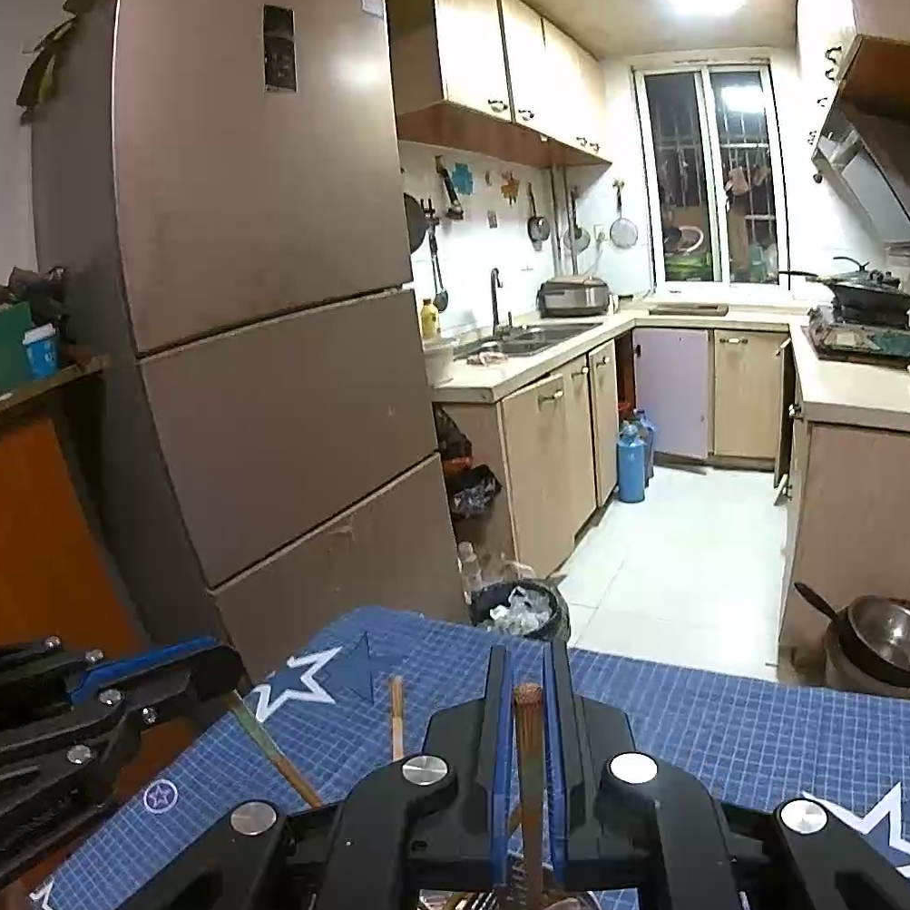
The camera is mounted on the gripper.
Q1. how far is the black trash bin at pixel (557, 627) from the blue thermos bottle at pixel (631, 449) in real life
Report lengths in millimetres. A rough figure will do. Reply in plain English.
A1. The blue thermos bottle at pixel (631, 449) and the black trash bin at pixel (557, 627) sit about 1274 mm from each other.

